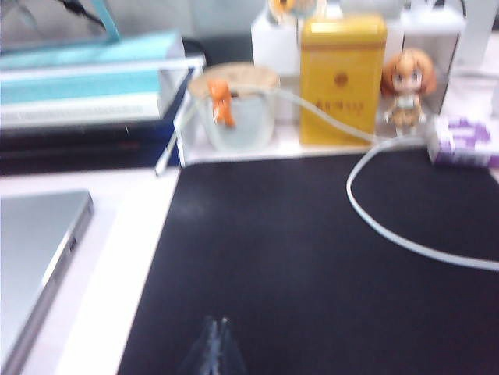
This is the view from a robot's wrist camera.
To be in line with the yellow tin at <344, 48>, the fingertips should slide 3.6 inches right.
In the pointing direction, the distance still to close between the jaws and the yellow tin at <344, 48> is 12.3 inches.
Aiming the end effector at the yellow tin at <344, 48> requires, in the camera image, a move up.
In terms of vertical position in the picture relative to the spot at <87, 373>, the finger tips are further up.
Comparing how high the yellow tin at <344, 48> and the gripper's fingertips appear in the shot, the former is higher.
